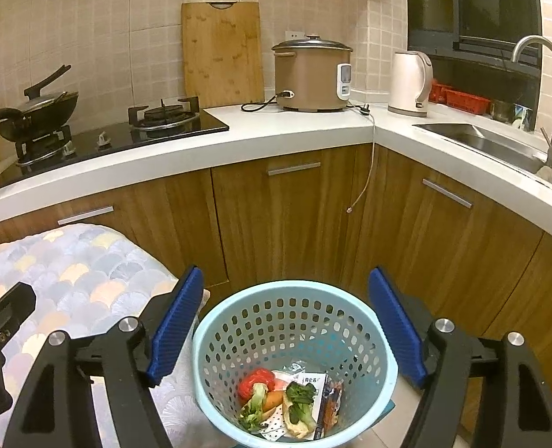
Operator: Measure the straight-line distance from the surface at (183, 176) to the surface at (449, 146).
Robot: They're about 0.605 meters apart.
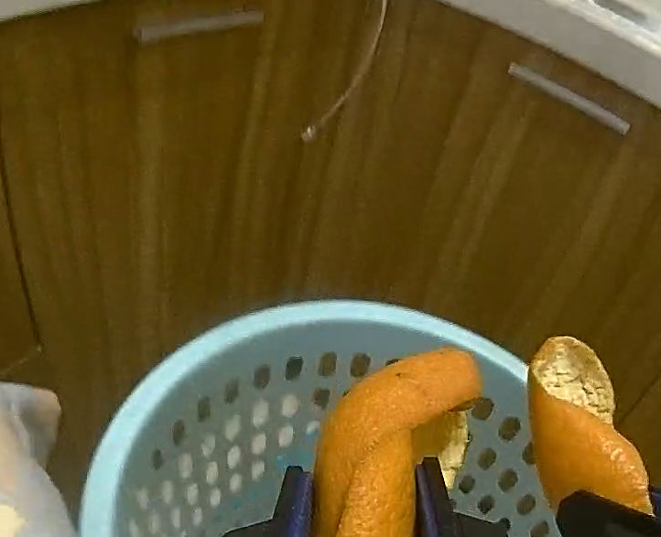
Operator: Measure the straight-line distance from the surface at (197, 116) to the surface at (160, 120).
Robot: They're about 0.046 meters apart.
